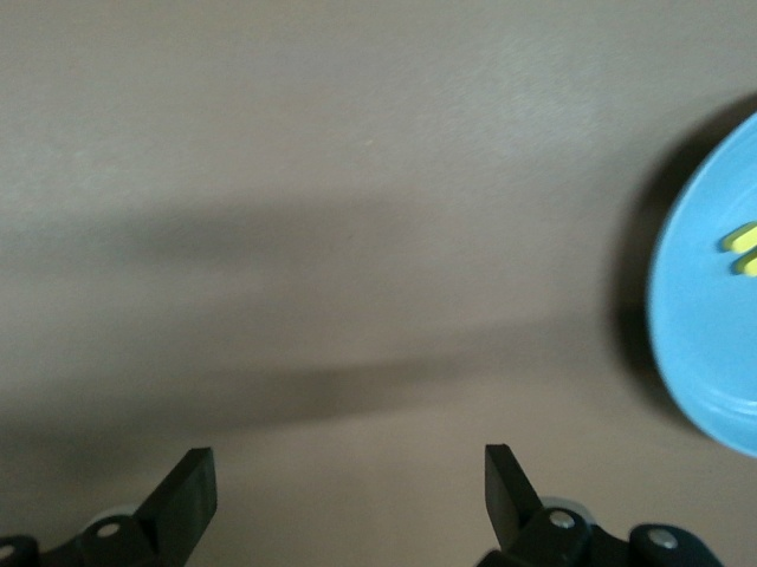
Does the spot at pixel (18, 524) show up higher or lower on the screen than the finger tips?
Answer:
lower
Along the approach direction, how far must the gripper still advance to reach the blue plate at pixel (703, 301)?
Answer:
approximately 3.0in
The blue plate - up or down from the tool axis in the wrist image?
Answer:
up
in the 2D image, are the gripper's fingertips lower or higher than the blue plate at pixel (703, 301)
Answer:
lower
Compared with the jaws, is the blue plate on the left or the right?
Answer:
right
